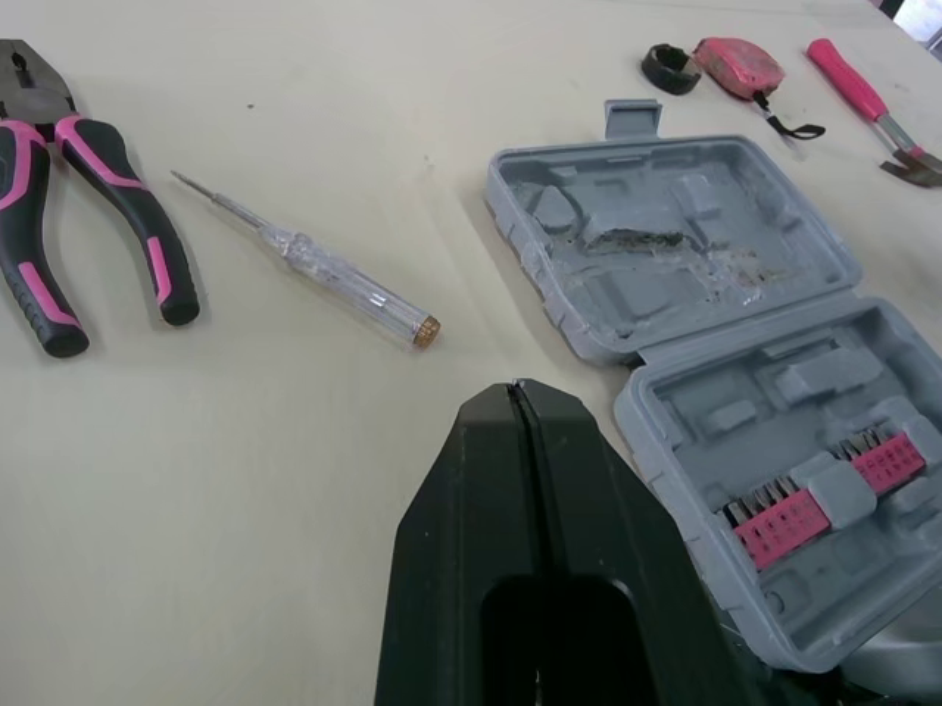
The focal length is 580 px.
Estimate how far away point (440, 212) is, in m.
0.283
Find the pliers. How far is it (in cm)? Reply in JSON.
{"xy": [37, 106], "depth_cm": 23.4}
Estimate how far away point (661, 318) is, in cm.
27.6
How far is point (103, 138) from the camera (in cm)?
23.1
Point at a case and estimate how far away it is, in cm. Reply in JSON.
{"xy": [780, 411], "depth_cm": 26.3}
